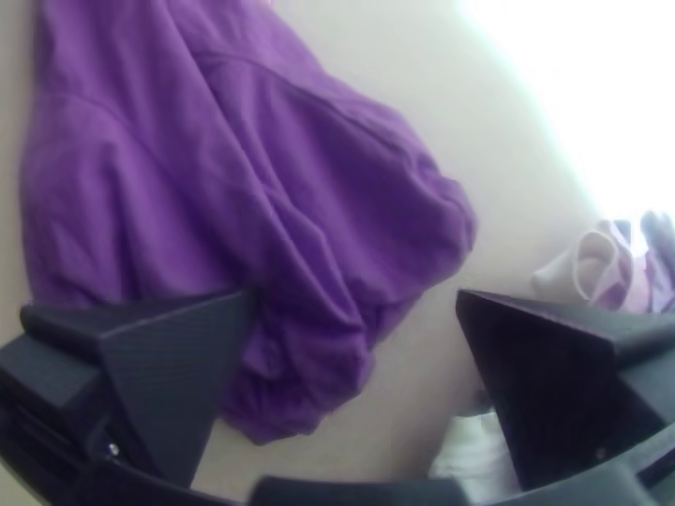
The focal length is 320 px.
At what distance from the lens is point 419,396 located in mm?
179

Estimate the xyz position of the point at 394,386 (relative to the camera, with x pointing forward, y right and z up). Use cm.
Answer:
(17.5, 3.1, -7.9)

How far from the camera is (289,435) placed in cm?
14.8

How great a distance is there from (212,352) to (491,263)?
18.3 centimetres

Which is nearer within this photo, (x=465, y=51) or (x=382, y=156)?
(x=382, y=156)

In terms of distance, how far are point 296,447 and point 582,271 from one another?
188 millimetres

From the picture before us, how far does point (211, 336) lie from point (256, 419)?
2.98 inches

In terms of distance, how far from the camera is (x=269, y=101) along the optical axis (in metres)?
0.12

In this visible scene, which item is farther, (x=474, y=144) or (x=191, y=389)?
(x=474, y=144)

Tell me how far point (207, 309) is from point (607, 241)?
0.20 m

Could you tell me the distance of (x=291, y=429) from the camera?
13.6cm

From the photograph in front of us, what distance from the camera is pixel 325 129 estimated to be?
0.12 meters

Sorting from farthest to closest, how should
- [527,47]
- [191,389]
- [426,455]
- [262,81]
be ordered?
[527,47]
[426,455]
[262,81]
[191,389]

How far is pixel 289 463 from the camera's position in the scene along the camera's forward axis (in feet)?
0.51

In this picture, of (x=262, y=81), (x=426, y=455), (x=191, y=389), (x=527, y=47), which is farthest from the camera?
(x=527, y=47)

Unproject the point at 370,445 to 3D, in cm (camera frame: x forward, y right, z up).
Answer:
(16.8, 1.7, -11.7)

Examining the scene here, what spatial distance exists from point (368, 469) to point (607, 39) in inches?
18.94

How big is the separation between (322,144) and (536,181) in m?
0.19

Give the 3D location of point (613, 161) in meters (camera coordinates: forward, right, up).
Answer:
(0.272, 0.334, 0.100)

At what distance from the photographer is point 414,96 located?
193 mm

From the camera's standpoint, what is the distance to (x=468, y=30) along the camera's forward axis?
216 millimetres

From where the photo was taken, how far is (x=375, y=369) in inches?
6.80

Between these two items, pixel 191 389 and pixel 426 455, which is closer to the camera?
pixel 191 389
